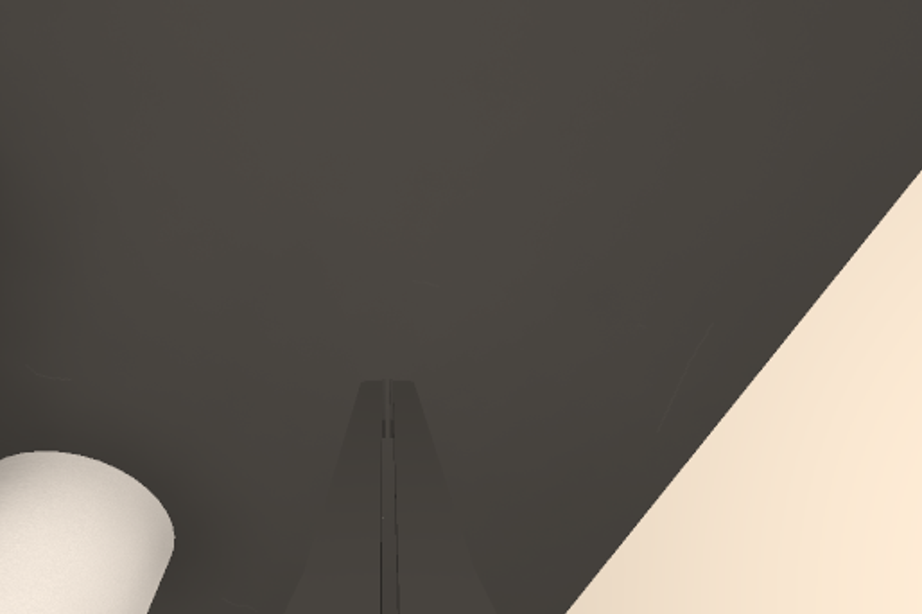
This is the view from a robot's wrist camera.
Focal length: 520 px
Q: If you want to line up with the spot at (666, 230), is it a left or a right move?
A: Right, that's it.
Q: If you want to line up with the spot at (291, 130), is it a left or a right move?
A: Left, that's it.
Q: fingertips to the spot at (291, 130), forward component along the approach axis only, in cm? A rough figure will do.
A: 5 centimetres from the fingertips.
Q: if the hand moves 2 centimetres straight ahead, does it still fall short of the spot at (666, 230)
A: Yes
